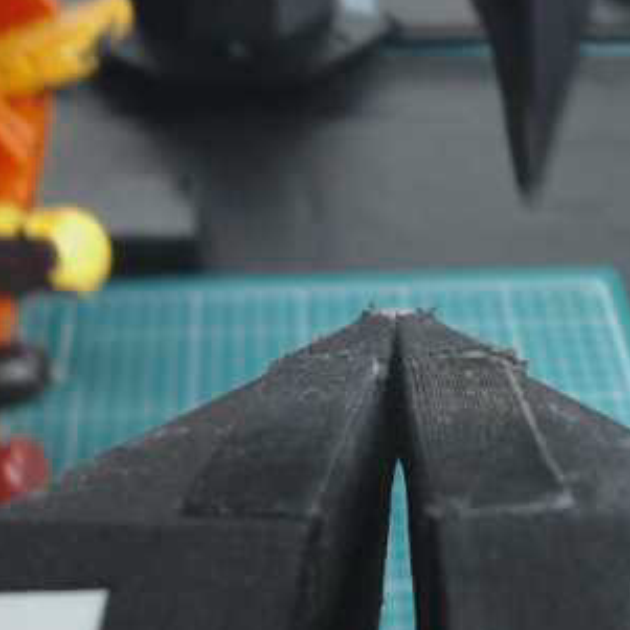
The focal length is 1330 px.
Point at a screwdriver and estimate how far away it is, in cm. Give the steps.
Position in the image: (11, 250)
Opposite edges: (3, 293), (12, 203)
Span in the image = √((12 - 3)² + (293 - 203)²) = 90 px
Physical span ≈ 2.7 cm
Depth = focal length · physical span / span in the image = 1330 · 2.7 / 90 = 39.9 cm
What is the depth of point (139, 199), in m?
0.647
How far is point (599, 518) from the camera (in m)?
0.081
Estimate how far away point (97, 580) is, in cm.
7.5
